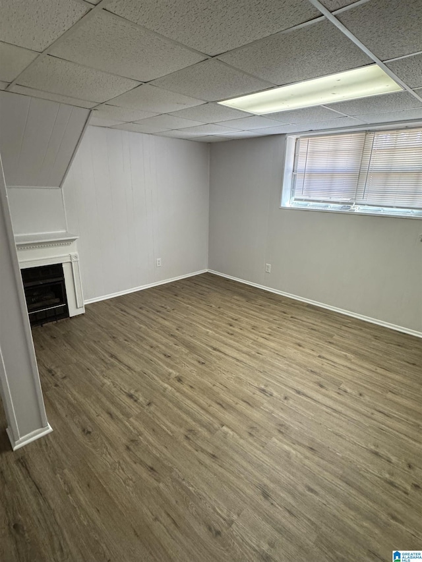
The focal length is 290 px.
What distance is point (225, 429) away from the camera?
204 cm

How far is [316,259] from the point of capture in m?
4.06

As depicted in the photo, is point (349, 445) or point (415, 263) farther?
point (415, 263)

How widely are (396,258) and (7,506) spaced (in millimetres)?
4004

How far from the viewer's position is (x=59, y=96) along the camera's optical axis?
2354mm

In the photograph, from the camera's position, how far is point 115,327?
346 cm

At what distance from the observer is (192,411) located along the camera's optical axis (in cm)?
220

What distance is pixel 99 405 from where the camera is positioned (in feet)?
7.31

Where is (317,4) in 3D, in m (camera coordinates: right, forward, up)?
(0.40, 1.09, 1.04)

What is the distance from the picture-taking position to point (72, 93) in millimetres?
2250

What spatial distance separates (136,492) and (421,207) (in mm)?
3731

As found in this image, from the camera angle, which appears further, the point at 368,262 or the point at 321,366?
the point at 368,262

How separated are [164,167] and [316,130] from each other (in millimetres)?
2257

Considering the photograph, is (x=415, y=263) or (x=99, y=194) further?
(x=99, y=194)

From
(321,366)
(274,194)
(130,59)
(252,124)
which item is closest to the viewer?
(130,59)

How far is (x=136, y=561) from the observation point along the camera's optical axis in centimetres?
130

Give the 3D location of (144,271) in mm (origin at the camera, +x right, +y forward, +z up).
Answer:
(-1092, 4703, 161)

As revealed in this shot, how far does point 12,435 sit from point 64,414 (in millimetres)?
335

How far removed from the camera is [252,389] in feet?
8.07

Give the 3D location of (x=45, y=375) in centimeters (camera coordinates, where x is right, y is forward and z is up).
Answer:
(-147, 256, -84)

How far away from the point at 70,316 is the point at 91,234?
45.1 inches

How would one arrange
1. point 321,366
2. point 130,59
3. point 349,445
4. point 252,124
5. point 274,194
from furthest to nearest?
point 274,194
point 252,124
point 321,366
point 349,445
point 130,59

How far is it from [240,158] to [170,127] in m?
1.43
